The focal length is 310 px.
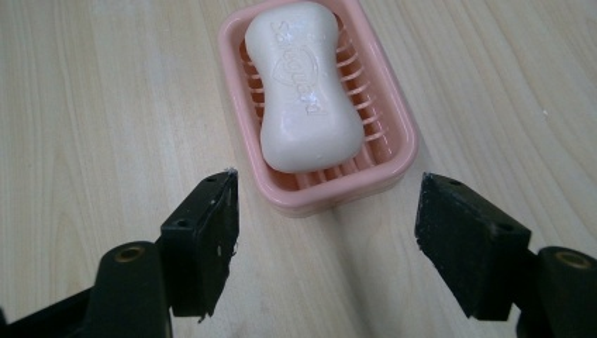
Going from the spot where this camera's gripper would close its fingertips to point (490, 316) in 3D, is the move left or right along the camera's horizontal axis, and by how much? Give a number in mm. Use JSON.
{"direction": "right", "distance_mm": 36}

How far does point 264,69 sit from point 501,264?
0.421ft

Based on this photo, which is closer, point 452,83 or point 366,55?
point 366,55

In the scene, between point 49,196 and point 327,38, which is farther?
point 49,196

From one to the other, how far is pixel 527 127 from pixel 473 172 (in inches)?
1.67

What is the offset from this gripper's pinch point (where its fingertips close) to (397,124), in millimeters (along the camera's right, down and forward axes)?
(41, -29, 41)

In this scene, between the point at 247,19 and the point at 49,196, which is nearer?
the point at 247,19

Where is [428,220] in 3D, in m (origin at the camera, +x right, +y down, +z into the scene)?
(0.039, 0.016, 0.092)

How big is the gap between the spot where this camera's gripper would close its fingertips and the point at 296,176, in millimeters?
47

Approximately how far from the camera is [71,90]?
0.706ft

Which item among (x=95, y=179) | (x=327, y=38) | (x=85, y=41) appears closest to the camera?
(x=327, y=38)

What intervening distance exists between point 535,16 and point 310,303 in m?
0.23

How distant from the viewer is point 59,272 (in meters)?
0.18

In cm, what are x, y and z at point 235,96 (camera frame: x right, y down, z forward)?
(-3.3, -3.9, 16.4)

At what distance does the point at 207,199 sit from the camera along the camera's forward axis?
79 millimetres

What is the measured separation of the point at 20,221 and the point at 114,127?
83mm

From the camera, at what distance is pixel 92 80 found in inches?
8.48

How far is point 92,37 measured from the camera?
8.84 inches

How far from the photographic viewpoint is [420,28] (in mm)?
198

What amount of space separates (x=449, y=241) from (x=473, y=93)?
0.14 meters

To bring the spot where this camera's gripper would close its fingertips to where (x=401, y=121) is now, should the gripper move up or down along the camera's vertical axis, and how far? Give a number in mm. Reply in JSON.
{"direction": "up", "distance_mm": 30}

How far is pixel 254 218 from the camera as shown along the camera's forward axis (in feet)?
0.59

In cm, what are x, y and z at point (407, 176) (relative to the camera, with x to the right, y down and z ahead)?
(6.4, 0.5, 17.8)

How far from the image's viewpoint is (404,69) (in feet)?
0.63

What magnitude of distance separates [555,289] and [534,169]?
0.482ft

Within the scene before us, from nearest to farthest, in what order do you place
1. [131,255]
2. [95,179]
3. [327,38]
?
[131,255], [327,38], [95,179]

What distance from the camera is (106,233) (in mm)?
188
